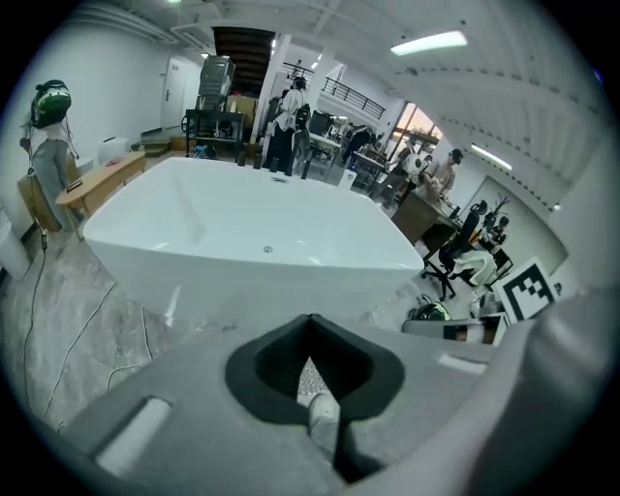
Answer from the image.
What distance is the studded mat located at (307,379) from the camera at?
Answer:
approx. 57.8 centimetres
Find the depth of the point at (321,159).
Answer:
approx. 318.0 centimetres
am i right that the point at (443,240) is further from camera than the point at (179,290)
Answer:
yes
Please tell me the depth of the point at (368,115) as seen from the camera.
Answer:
approx. 463.9 centimetres
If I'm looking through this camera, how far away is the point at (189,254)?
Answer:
approx. 29.0 centimetres
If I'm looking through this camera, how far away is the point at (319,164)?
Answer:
approx. 295.3 centimetres
